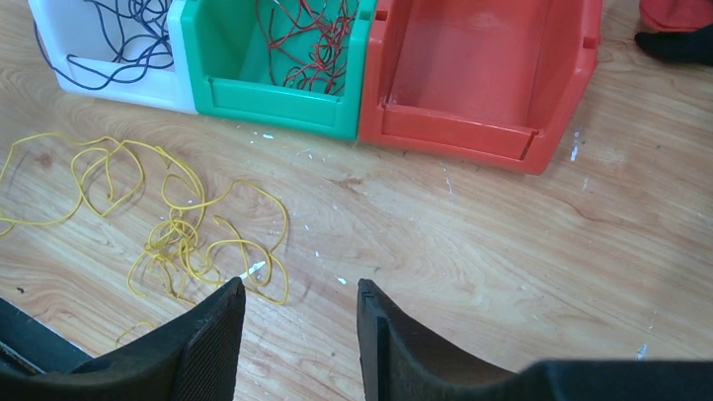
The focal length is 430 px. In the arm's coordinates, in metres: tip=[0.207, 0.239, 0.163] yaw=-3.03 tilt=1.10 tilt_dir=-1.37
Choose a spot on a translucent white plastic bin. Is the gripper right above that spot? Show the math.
Translucent white plastic bin: pixel (86, 43)
Where the gripper would land: (347, 310)
Offset right in the picture ~ -0.199 m
Offset up in the picture ~ 0.203 m
Picture right, in the arm's axes = (cos(yaw), sin(yaw)) = (cos(-3.03), sin(-3.03)) = (-0.994, -0.111)
Picture up, in the arm's axes = (-sin(yaw), cos(yaw)) = (0.111, -0.994)
Move = offset right * picture right + offset up * picture up = -0.199 * (-0.994, -0.111) + 0.203 * (0.111, -0.994) = (0.220, -0.180) m
Goal = tip + move = (0.207, 0.239) + (0.220, -0.180) = (0.427, 0.059) m
Distance to move = sqrt(0.220**2 + (-0.180)**2) = 0.284 m
Lined up (within 0.02 m)? 0.284 >= 0.02, so no
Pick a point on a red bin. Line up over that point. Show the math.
Red bin: pixel (481, 64)
Where the gripper would land: (347, 310)
Offset right in the picture ~ 0.100 m
Offset up in the picture ~ 0.176 m
Picture right, in the arm's axes = (cos(yaw), sin(yaw)) = (cos(-3.03), sin(-3.03)) = (-0.994, -0.111)
Picture up, in the arm's axes = (-sin(yaw), cos(yaw)) = (0.111, -0.994)
Move = offset right * picture right + offset up * picture up = 0.100 * (-0.994, -0.111) + 0.176 * (0.111, -0.994) = (-0.080, -0.186) m
Goal = tip + move = (0.207, 0.239) + (-0.080, -0.186) = (0.127, 0.053) m
Distance to move = sqrt((-0.080)**2 + (-0.186)**2) = 0.202 m
Lined up before moving (within 0.02 m)? 0.202 >= 0.02, so no
